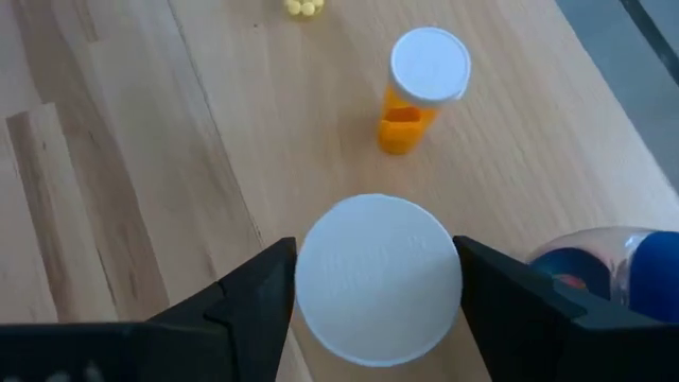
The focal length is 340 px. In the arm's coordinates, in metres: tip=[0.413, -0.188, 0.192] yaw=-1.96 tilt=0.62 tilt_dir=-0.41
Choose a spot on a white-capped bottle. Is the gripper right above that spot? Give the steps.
White-capped bottle: pixel (378, 278)
Spot straight below the gripper: (379, 249)
Offset right in the image ≈ -0.003 m
Offset up in the image ≈ -0.010 m
Image right, in the arm's axes = (cos(yaw), sin(yaw)) = (cos(-1.96), sin(-1.96)) = (-0.379, -0.925)
Image up, in the arm's axes = (-sin(yaw), cos(yaw)) = (0.925, -0.379)
Move = offset right × image right + offset up × image up = -0.003 × (-0.379, -0.925) + (-0.010) × (0.925, -0.379) = (-0.008, 0.007) m
New position = tip + move = (0.413, -0.188) + (-0.008, 0.007) = (0.405, -0.181) m
Distance to move = √((-0.008)² + 0.007²) = 0.011 m
Lined up (within 0.02 m)? 0.011 < 0.02, so yes
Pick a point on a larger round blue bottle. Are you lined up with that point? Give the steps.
Larger round blue bottle: pixel (626, 270)
Spot straight below the gripper: (379, 249)
Offset right in the image ≈ 0.065 m
Offset up in the image ≈ -0.007 m
Image right, in the arm's axes = (cos(yaw), sin(yaw)) = (cos(-1.96), sin(-1.96)) = (-0.379, -0.925)
Image up, in the arm's axes = (-sin(yaw), cos(yaw)) = (0.925, -0.379)
Move = offset right × image right + offset up × image up = 0.065 × (-0.379, -0.925) + (-0.007) × (0.925, -0.379) = (-0.031, -0.057) m
New position = tip + move = (0.413, -0.188) + (-0.031, -0.057) = (0.382, -0.245) m
Distance to move = √((-0.031)² + (-0.057)²) = 0.065 m
Lined up (within 0.02 m)? 0.065 ≥ 0.02, so no
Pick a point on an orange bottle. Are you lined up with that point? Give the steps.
Orange bottle: pixel (408, 106)
Spot straight below the gripper: (379, 249)
Offset right in the image ≈ 0.011 m
Offset up in the image ≈ 0.049 m
Image right, in the arm's axes = (cos(yaw), sin(yaw)) = (cos(-1.96), sin(-1.96)) = (-0.379, -0.925)
Image up, in the arm's axes = (-sin(yaw), cos(yaw)) = (0.925, -0.379)
Move = offset right × image right + offset up × image up = 0.011 × (-0.379, -0.925) + 0.049 × (0.925, -0.379) = (0.041, -0.029) m
New position = tip + move = (0.413, -0.188) + (0.041, -0.029) = (0.454, -0.217) m
Distance to move = √(0.041² + (-0.029)²) = 0.050 m
Lined up (within 0.02 m)? 0.050 ≥ 0.02, so no
